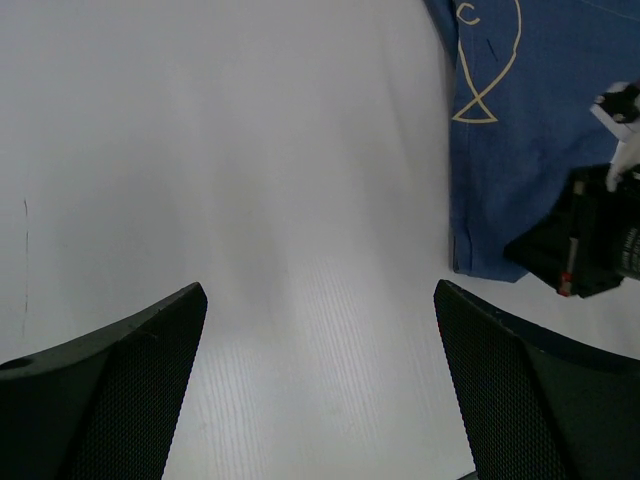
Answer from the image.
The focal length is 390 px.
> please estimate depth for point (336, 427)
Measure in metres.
0.33 metres.
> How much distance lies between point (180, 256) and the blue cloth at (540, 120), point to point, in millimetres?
426 millimetres.
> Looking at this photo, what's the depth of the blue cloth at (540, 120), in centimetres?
45 centimetres.
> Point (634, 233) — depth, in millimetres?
258 millimetres.
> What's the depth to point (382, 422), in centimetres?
35 centimetres.
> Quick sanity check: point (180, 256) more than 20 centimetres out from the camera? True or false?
True.
